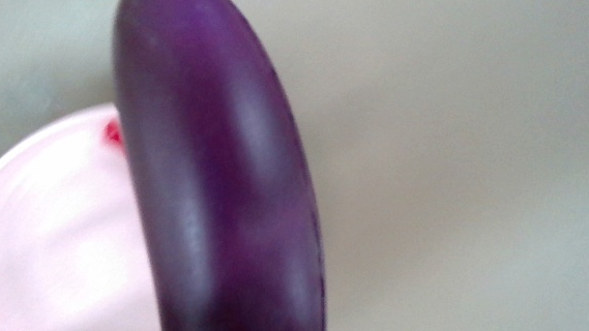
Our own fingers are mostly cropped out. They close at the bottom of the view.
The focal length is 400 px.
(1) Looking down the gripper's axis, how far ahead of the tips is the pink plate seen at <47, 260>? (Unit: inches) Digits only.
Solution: 2.5
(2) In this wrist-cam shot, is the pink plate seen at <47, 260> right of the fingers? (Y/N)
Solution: N
